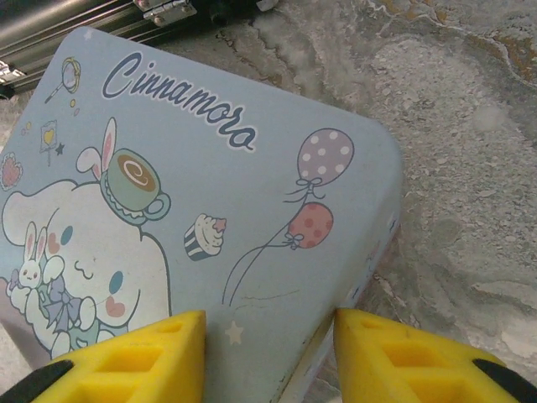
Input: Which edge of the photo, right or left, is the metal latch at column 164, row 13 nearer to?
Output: Left.
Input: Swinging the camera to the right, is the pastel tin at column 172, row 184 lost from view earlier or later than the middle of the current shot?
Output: Earlier.
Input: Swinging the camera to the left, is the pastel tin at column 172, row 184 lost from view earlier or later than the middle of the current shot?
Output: Later.
